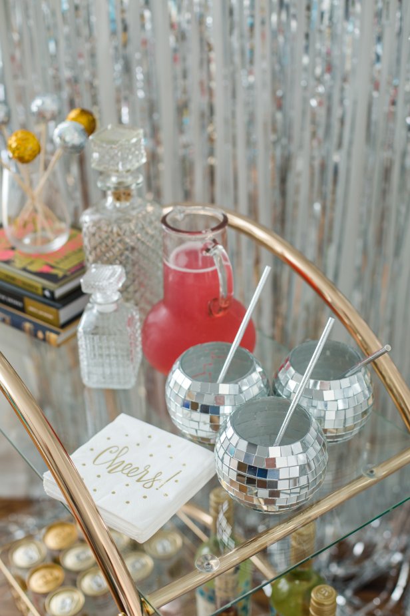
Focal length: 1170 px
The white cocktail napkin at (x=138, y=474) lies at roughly 1.19 metres from the camera.
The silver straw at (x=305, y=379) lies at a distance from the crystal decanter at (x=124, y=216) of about 0.35 metres.
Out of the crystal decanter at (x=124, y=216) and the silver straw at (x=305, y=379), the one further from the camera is the crystal decanter.
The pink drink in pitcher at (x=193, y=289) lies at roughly 1.29 metres from the camera.
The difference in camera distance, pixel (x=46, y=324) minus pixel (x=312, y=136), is -0.23 metres.
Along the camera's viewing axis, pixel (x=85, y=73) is 1.76 metres out.
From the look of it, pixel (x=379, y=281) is 1.71 metres from the camera.
